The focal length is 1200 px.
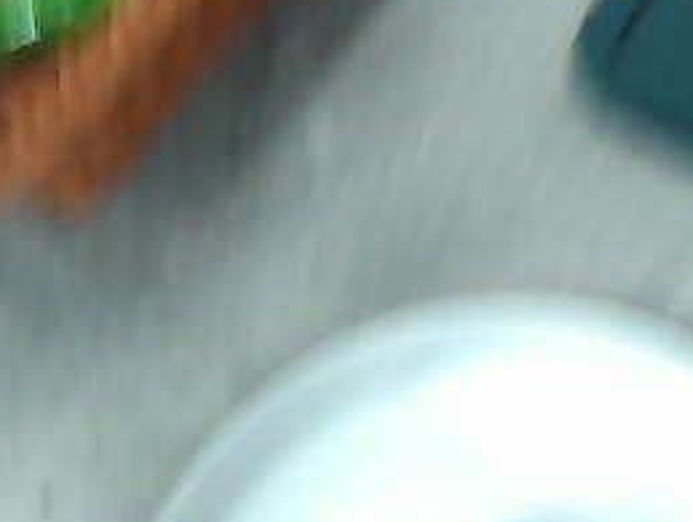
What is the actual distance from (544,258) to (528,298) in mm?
12

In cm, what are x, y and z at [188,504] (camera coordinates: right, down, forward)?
(-4.0, 6.1, 30.2)

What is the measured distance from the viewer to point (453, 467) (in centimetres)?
29.9

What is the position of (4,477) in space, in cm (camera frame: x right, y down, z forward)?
(-9.9, 6.3, 35.0)

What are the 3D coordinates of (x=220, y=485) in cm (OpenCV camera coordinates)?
(-3.2, 5.7, 30.5)

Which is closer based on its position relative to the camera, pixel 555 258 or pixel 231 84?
pixel 555 258

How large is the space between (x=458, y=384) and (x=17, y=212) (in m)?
0.168

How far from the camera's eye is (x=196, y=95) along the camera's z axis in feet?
1.278

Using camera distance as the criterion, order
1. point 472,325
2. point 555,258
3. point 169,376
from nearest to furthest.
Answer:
point 472,325
point 555,258
point 169,376

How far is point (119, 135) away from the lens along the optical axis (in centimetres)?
36.3

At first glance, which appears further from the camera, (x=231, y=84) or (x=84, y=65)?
(x=231, y=84)

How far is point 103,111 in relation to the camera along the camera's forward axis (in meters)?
0.348

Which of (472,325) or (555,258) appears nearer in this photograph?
(472,325)

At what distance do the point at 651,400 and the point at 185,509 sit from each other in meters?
0.118

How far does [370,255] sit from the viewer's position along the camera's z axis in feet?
1.117

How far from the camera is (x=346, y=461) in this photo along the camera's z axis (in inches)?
12.13

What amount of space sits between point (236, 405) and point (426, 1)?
0.453 ft

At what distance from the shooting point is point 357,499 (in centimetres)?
30.4

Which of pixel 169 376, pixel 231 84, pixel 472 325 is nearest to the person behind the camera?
pixel 472 325

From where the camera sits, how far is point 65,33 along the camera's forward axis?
37.8 cm

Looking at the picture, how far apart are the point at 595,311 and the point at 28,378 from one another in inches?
6.66

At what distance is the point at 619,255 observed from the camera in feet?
1.033

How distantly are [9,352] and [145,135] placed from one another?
0.078m
